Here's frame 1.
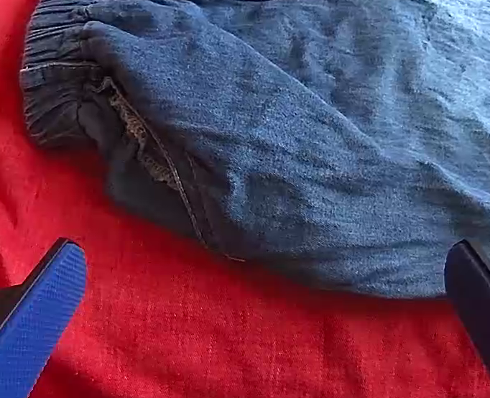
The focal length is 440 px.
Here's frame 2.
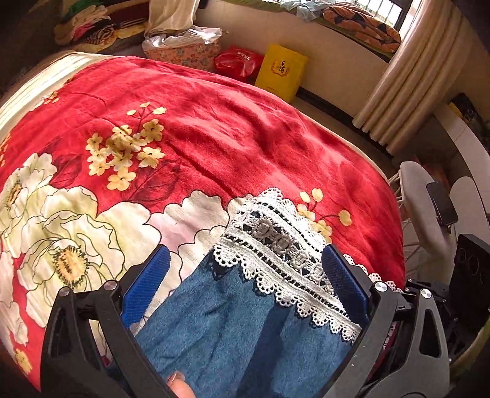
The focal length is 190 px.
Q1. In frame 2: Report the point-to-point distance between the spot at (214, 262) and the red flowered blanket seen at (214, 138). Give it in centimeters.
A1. 11.9cm

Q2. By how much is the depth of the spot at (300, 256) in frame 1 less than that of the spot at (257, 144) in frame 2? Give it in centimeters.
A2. 4.5cm

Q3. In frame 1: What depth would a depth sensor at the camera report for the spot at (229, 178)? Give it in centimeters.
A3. 15.7cm

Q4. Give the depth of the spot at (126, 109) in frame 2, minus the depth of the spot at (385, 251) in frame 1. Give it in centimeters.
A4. 2.9cm

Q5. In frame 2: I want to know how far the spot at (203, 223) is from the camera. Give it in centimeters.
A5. 14.7cm

